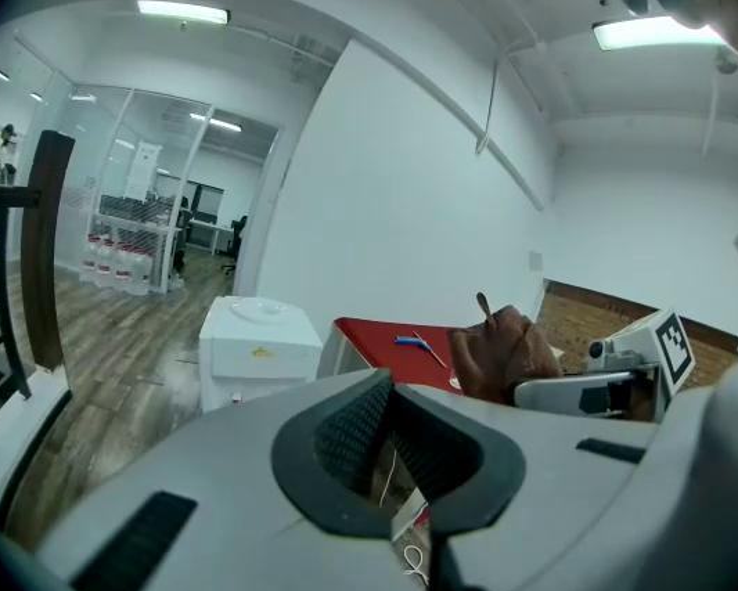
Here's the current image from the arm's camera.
Measured from the camera, point 202,350 is 395 millimeters away.
For point 571,324 versus point 495,211, closer to the camera is point 495,211.
The estimated depth of point 312,112 from the camera is 696 millimeters.
Point 244,378 appears at a camera distance of 463 millimeters.
The distance from point 352,234 to point 342,173 is 280 millimeters.
The z-distance from the camera to point 342,173 is 842 millimeters.
The distance of point 571,324 from point 244,378 is about 2602 millimeters.
